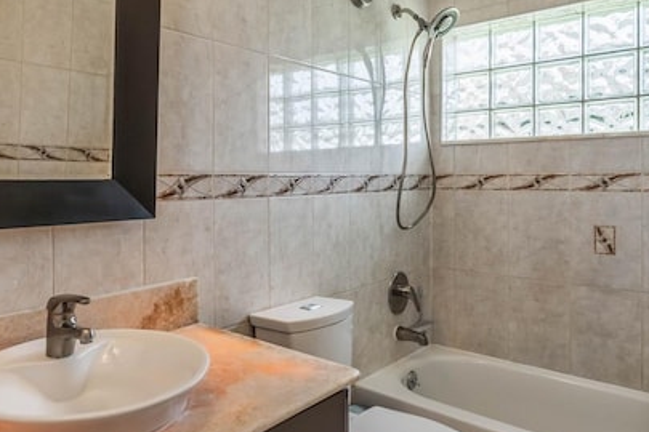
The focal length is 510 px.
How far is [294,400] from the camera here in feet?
3.28

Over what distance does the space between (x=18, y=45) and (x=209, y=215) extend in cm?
69

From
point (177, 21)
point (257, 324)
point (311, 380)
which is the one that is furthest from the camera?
point (257, 324)

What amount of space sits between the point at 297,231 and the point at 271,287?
0.23m

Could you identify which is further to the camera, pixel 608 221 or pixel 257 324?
pixel 608 221

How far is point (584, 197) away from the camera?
2.36 metres

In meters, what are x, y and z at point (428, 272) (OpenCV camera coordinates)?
(0.52, 0.29, 2.74)

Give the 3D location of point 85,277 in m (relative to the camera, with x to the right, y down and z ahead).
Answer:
(-0.58, 0.15, 1.18)

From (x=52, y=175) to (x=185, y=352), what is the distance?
0.50 m

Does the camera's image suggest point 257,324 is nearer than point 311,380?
No

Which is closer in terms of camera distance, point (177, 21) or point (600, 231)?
point (177, 21)

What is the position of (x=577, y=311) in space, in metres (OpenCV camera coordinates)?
(1.08, 0.41, 2.42)

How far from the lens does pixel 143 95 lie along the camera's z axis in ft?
4.08

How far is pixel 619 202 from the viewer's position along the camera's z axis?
7.51ft

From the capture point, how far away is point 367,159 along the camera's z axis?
222 cm

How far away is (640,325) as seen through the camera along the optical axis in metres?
2.31

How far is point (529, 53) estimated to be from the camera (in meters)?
2.52

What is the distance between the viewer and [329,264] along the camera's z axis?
202 centimetres

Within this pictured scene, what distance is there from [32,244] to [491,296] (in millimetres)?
2137

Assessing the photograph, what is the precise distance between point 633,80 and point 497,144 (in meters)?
0.58

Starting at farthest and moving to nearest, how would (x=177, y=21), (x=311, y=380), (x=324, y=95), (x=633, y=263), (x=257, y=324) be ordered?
1. (x=633, y=263)
2. (x=324, y=95)
3. (x=257, y=324)
4. (x=177, y=21)
5. (x=311, y=380)

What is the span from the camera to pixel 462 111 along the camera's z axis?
268cm

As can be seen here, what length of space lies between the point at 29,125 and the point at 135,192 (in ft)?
0.97
